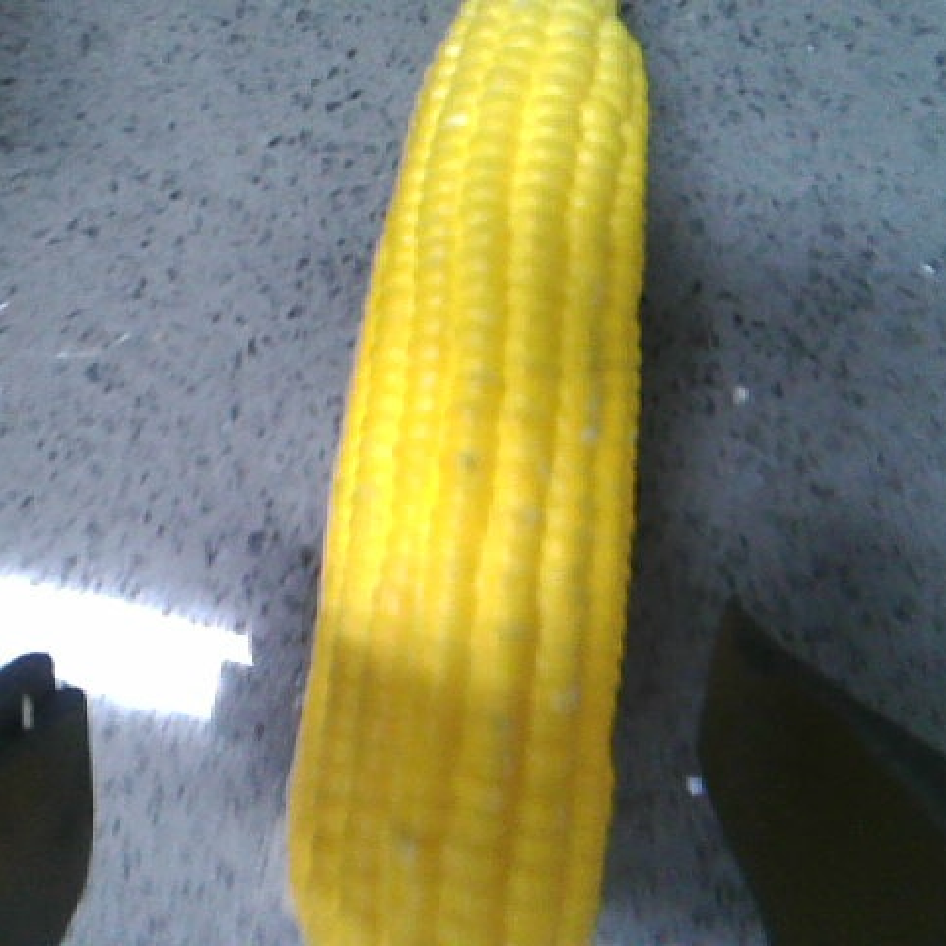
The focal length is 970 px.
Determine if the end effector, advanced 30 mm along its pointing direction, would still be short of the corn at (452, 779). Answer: No.
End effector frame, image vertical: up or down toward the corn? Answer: Down.
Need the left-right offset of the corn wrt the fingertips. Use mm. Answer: 8 mm to the right.
